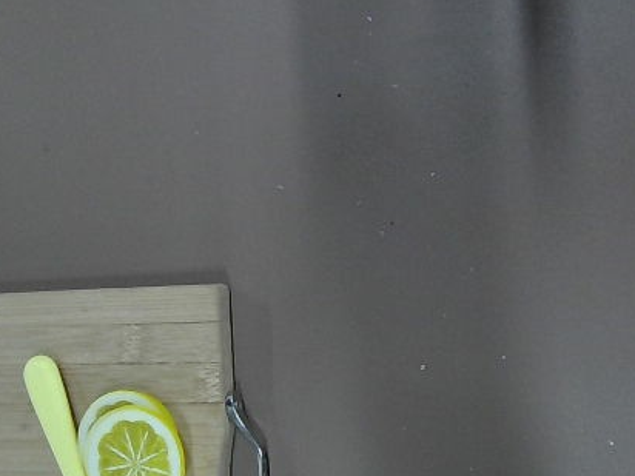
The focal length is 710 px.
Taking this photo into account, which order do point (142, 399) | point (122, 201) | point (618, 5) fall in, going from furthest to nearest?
point (122, 201), point (142, 399), point (618, 5)

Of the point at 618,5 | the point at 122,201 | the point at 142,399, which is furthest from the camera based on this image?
the point at 122,201

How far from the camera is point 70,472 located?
1.334 feet

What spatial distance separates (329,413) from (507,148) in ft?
0.565

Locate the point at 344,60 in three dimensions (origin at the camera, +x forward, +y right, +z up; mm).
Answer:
(395, 15, 96)

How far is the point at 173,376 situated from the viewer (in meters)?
0.399

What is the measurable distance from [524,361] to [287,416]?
134 millimetres

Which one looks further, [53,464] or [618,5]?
[53,464]

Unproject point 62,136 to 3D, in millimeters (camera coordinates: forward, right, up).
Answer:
(447, -151, 60)

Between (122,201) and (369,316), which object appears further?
(122,201)

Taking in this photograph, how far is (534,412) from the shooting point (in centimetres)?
35.6

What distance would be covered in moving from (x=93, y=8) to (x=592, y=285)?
328 mm

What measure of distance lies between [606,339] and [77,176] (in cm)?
31.5

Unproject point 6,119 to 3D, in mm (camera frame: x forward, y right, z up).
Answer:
(459, -188, 72)

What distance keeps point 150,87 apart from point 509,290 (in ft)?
0.776

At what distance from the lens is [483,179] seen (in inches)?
14.54

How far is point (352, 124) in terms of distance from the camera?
1.287 ft

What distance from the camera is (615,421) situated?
34.4 centimetres

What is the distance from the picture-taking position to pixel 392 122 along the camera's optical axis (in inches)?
15.19

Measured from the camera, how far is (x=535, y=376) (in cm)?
35.7

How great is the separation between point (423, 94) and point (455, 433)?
181mm

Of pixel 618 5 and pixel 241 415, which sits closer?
pixel 618 5

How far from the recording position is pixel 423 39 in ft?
1.255
